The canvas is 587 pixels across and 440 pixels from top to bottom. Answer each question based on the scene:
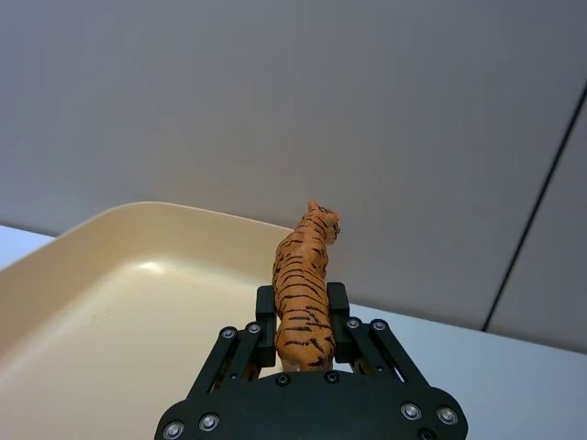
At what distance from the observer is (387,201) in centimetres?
32.9

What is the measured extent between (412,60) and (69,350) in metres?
0.38

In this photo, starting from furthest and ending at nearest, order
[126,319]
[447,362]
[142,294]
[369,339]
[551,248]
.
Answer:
[142,294]
[126,319]
[447,362]
[551,248]
[369,339]

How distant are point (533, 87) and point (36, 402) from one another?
17.41 inches

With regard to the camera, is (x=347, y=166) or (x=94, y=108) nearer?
(x=347, y=166)

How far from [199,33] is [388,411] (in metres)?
0.31

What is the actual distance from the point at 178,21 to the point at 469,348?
397mm

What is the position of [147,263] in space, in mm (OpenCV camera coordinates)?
(-170, 51, 421)

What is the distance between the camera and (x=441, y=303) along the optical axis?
367 millimetres

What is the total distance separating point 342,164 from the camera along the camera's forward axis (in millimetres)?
324

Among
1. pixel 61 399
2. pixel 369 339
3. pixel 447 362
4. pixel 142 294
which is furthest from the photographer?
pixel 142 294

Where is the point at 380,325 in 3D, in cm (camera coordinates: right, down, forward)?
(3.6, 4.3, 14.6)

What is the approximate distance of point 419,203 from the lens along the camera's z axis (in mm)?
322

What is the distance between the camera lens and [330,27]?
272 mm

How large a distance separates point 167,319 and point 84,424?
10.9 cm

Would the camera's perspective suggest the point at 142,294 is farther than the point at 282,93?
Yes

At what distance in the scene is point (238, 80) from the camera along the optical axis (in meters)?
0.31

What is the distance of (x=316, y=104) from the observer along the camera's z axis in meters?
0.30

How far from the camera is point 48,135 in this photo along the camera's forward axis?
404mm

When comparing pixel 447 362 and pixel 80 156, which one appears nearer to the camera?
pixel 447 362

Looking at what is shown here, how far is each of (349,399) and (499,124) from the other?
0.824 feet

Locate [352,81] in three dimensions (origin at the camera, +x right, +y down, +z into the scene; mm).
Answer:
(48, -111, 287)

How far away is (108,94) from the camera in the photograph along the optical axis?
0.36m
